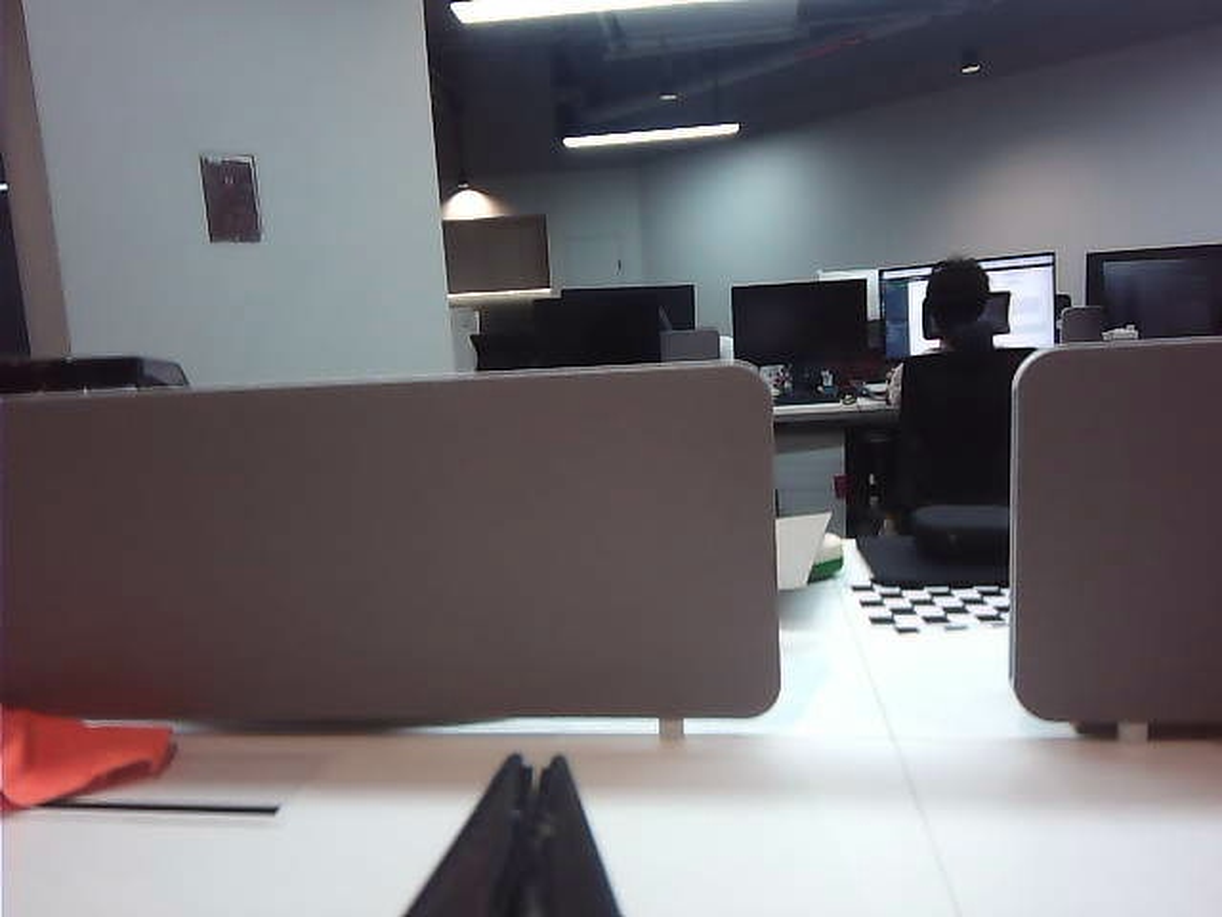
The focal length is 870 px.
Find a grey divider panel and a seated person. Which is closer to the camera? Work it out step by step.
Grey divider panel: pixel (382, 545), depth ≈ 78.8 cm
Seated person: pixel (957, 295), depth ≈ 270.0 cm
Comparison: 78.8 < 270.0
Closer to the camera: grey divider panel
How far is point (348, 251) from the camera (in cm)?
206.6
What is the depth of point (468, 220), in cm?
568.6
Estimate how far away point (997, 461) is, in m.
2.75
